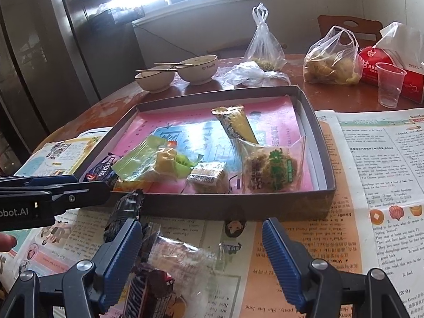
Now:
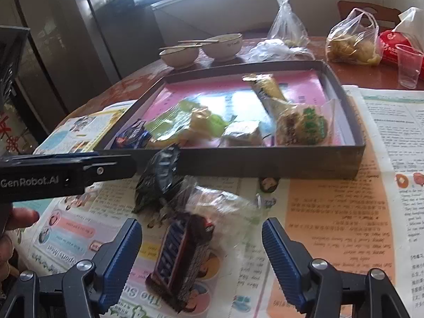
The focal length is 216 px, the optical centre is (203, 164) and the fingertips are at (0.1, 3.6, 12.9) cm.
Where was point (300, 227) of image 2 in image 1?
[264, 273]
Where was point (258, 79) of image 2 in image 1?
[227, 113]
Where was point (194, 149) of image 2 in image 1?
[158, 195]
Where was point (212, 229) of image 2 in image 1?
[171, 283]
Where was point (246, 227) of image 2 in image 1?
[207, 278]
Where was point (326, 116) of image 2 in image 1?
[295, 156]
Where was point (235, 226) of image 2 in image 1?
[197, 277]
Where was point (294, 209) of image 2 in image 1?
[259, 255]
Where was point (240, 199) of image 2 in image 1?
[200, 251]
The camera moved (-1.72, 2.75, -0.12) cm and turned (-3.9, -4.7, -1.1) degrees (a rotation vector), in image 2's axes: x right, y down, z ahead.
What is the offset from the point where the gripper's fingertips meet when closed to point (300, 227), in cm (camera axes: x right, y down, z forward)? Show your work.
Match in image 1: (264, 273)
Lens distortion: too large to triangulate
Depth by eye ≈ 15.4 cm
Right of the camera ≈ 7.6 cm
Down from the camera ≈ 5.0 cm
Offset = (right, down, depth) − fingertips = (7.6, 5.0, 15.4) − (0.1, 3.6, 12.9) = (7.5, 1.4, 2.5) cm
Between the fingers? no
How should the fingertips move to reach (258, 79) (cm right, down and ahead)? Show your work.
Match in image 1: (227, 113)
Lens distortion: too large to triangulate
Depth by eye ≈ 24.3 cm
Right of the camera ≈ 6.6 cm
Down from the camera ≈ -10.4 cm
Offset = (right, down, depth) − fingertips = (6.6, -10.4, 24.3) − (0.1, 3.6, 12.9) = (6.5, -14.0, 11.4) cm
Between the fingers? no
